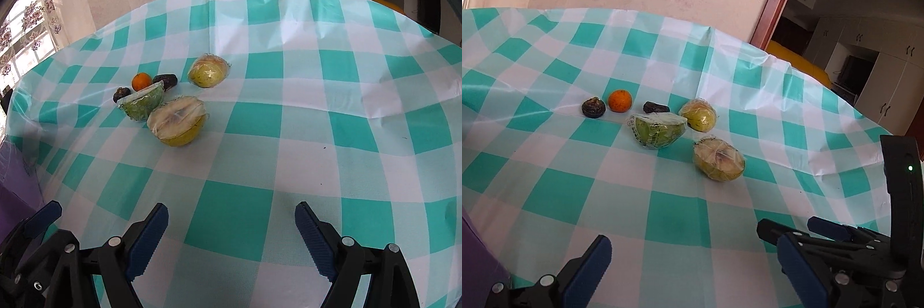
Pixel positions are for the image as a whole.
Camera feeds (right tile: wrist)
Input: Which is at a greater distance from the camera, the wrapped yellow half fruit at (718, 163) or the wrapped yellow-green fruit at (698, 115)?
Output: wrapped yellow-green fruit
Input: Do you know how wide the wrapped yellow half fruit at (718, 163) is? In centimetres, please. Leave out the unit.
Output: 6.2
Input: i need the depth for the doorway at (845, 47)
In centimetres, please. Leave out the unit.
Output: 204.5
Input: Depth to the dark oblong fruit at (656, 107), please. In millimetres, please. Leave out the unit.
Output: 292
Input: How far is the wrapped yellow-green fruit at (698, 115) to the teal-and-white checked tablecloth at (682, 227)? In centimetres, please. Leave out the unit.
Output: 19.7
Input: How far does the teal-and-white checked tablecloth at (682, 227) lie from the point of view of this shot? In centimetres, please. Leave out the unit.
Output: 18.0
